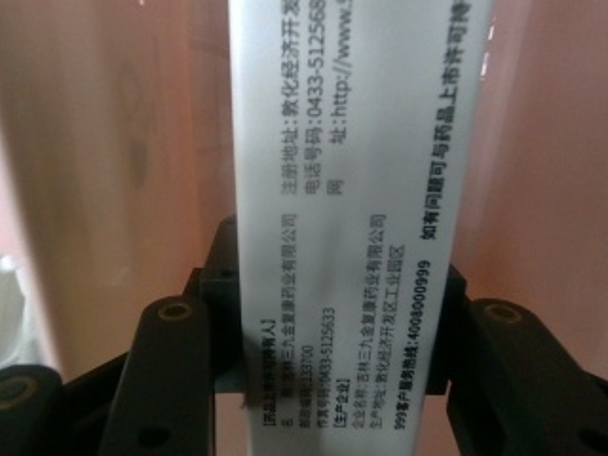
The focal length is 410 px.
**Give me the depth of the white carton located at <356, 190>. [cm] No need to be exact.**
6 centimeters

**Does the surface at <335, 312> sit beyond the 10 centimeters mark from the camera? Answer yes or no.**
no

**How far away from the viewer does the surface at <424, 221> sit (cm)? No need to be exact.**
7 centimeters

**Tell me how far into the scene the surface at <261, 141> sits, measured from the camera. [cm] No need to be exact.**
6 centimeters

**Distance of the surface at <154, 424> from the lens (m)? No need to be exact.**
0.05 meters

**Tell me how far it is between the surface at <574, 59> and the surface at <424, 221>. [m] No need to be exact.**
0.17 meters

